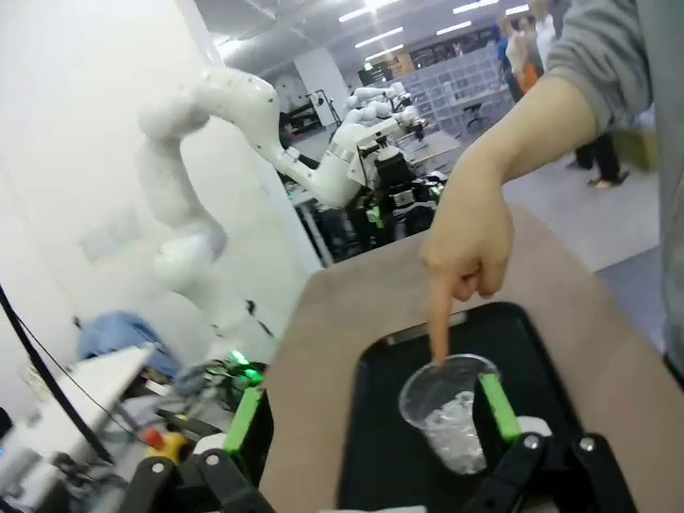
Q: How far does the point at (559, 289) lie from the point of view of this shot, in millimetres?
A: 532 millimetres.
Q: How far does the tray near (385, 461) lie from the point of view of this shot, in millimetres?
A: 401 millimetres.
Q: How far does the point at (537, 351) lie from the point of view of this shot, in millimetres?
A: 440 millimetres.
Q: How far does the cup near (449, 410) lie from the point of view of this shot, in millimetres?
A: 345 millimetres.
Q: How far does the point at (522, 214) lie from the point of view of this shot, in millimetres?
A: 815 millimetres.
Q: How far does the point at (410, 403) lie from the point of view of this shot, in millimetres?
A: 336 millimetres.
